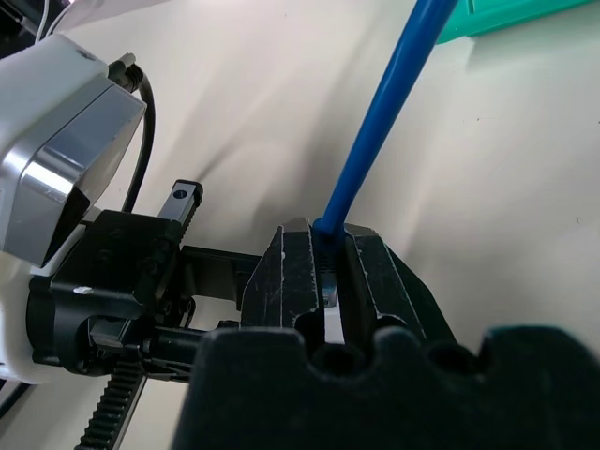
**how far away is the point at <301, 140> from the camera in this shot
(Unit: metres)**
0.201 metres

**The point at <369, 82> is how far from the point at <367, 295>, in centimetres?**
15.2 centimetres

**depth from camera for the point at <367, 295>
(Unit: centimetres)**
7.1 centimetres

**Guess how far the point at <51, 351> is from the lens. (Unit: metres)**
0.119 metres

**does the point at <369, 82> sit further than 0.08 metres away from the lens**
yes

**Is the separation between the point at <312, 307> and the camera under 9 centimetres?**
yes

